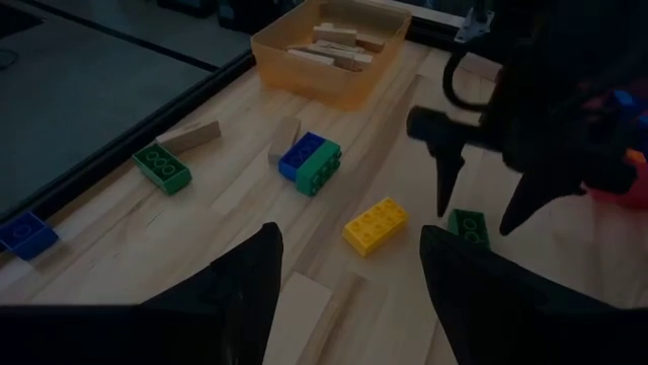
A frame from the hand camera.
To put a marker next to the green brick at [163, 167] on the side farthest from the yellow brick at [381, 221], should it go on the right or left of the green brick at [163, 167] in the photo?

Left.

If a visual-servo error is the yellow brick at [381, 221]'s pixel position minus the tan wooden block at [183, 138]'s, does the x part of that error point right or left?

Right.

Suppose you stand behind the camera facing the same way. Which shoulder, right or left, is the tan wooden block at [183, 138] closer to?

Left.

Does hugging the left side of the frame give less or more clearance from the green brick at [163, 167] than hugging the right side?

Less.

